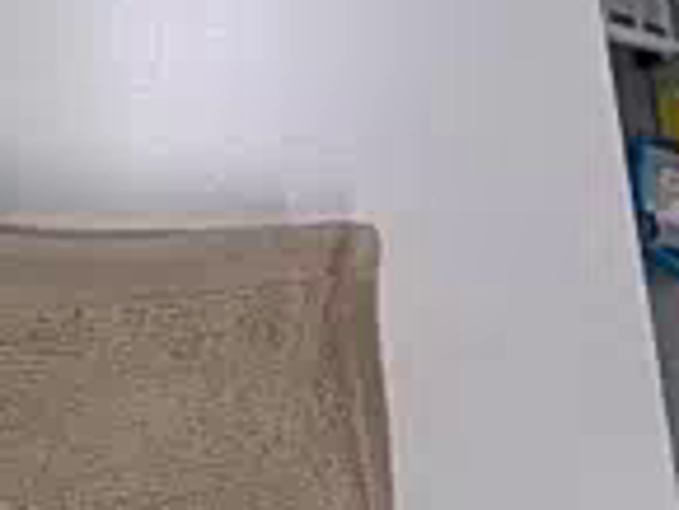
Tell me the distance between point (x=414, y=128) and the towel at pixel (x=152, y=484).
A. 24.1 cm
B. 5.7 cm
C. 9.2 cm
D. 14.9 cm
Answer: D.
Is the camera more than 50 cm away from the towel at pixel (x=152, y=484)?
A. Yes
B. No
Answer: B.
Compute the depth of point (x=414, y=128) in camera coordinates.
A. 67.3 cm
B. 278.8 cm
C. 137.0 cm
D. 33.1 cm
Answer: D.
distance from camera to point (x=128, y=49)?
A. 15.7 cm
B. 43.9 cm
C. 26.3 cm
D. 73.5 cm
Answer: C.
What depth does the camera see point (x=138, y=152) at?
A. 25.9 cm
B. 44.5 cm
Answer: A.
